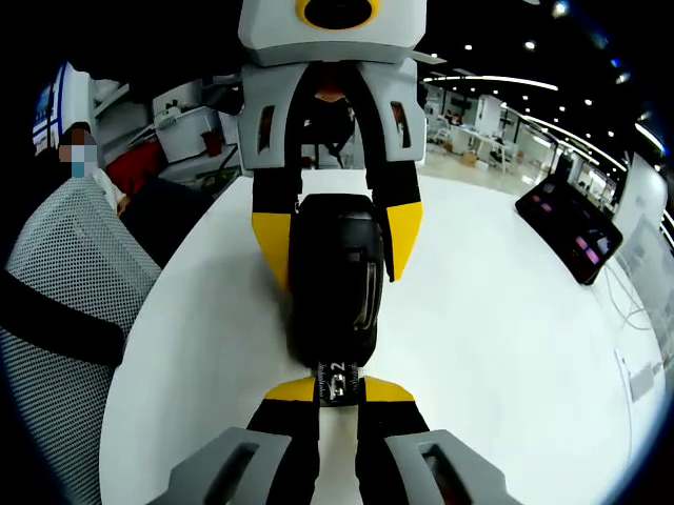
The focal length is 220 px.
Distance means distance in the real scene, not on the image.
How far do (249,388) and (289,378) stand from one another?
0.029m

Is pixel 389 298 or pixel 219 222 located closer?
pixel 389 298

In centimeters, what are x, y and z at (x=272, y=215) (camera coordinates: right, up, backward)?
(-3.3, 2.7, -10.6)

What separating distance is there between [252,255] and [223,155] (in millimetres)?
949

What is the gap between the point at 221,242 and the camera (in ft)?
0.790

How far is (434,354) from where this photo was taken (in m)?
0.143

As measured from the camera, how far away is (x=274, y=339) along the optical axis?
0.153 metres

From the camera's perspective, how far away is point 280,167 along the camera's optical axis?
98 mm

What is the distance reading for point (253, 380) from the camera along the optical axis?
0.420 feet

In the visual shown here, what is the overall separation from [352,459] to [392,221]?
13.6 centimetres

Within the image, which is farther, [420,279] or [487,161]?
[487,161]

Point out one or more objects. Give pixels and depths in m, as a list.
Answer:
- case [335,276]: 0.098 m

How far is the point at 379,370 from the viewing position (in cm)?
13.5

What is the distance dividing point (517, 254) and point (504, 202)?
212 mm

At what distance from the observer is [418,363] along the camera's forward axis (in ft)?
0.453

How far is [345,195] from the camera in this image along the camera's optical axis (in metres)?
0.124

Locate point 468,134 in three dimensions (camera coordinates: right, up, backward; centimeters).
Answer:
(219.9, 229.2, -281.8)

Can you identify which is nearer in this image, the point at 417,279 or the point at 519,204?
the point at 417,279
